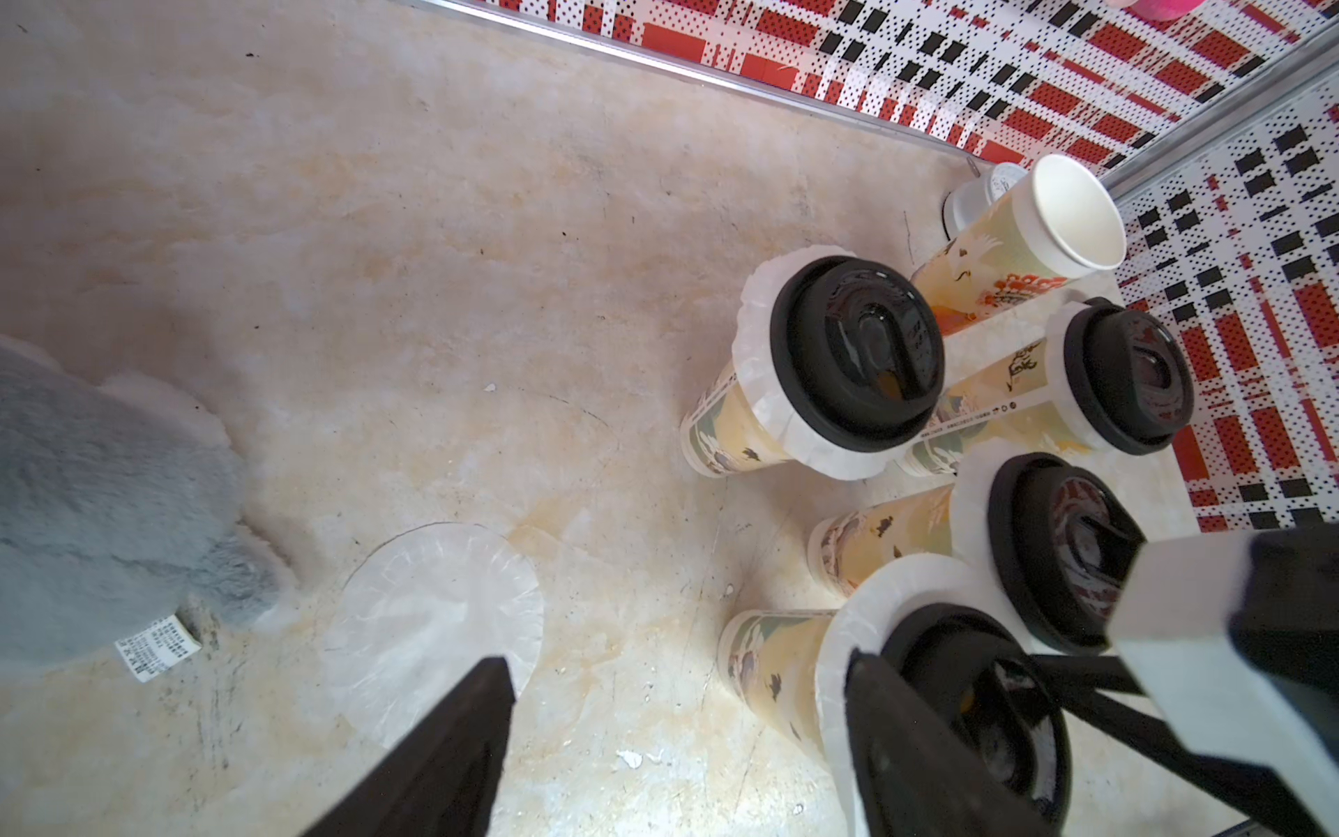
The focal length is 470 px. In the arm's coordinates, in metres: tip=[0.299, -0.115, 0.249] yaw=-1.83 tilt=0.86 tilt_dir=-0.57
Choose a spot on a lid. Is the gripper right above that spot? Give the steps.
Lid: at (856, 354)
Spot straight below the gripper: (555, 617)
Error right in the picture ≈ 0.097 m
Error up in the picture ≈ 0.104 m
Picture right, in the arm's axes = (cos(yaw), sin(yaw)) = (cos(-1.83), sin(-1.83)) = (-0.256, -0.967)
Picture up, in the arm's axes = (-sin(yaw), cos(yaw)) = (0.967, -0.256)
Move = error right · picture right + error up · picture up = 0.097 · (-0.256, -0.967) + 0.104 · (0.967, -0.256) = (0.076, -0.120) m
New position = tip + move = (0.299, -0.115) + (0.076, -0.120) = (0.375, -0.235) m
Distance to move = √(0.076² + (-0.120)²) = 0.142 m
Lined up (within 0.02 m)? 0.142 ≥ 0.02, so no
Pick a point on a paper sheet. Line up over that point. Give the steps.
Paper sheet: at (749, 347)
Spot straight below the gripper: (555, 617)
Error right in the picture ≈ 0.060 m
Error up in the picture ≈ 0.113 m
Picture right, in the arm's axes = (cos(yaw), sin(yaw)) = (cos(-1.83), sin(-1.83)) = (-0.256, -0.967)
Picture up, in the arm's axes = (-sin(yaw), cos(yaw)) = (0.967, -0.256)
Move = error right · picture right + error up · picture up = 0.060 · (-0.256, -0.967) + 0.113 · (0.967, -0.256) = (0.094, -0.087) m
New position = tip + move = (0.299, -0.115) + (0.094, -0.087) = (0.393, -0.202) m
Distance to move = √(0.094² + (-0.087)²) = 0.128 m
Lined up before the move (within 0.02 m)? 0.128 ≥ 0.02, so no
